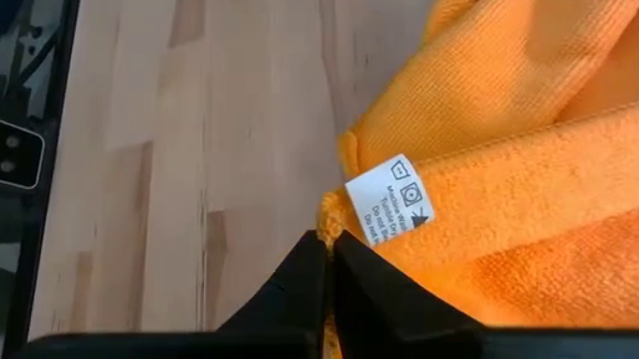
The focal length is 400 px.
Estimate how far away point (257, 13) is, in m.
0.27
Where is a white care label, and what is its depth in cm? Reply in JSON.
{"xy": [392, 200], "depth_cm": 11.3}
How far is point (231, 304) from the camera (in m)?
0.22
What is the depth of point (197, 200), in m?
0.24
